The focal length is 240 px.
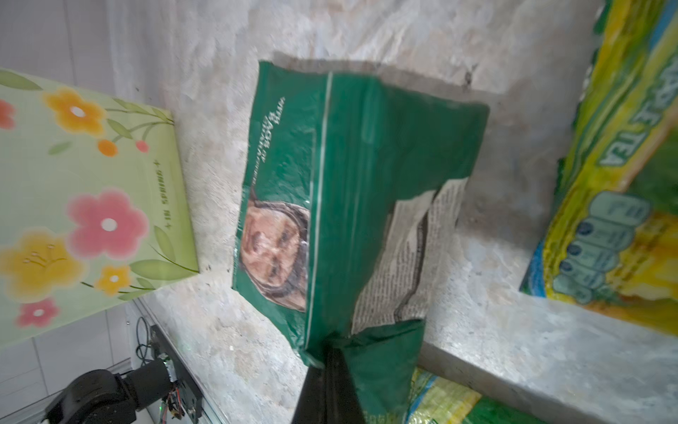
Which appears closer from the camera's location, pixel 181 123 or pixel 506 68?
pixel 506 68

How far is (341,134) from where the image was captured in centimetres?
7.8

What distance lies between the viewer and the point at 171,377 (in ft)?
1.461

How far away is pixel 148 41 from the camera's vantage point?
0.341 meters

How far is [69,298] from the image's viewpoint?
236mm

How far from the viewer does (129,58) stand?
0.389 m

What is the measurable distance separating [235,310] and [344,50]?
0.921 ft

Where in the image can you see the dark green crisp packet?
[330,183]

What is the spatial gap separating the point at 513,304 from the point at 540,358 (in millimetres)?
27

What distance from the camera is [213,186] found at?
0.935ft

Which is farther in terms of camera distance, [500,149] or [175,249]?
[175,249]

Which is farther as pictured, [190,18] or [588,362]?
[190,18]

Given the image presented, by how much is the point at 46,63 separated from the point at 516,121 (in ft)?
2.339

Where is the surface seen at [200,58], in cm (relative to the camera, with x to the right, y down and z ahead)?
(-14.3, -17.2, 26.4)

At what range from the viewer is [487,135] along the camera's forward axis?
11.7 cm

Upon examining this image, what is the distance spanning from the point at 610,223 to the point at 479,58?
85 mm

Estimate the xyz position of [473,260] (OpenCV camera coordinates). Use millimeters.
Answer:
(79, 18, 129)

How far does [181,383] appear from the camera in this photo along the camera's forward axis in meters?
0.428
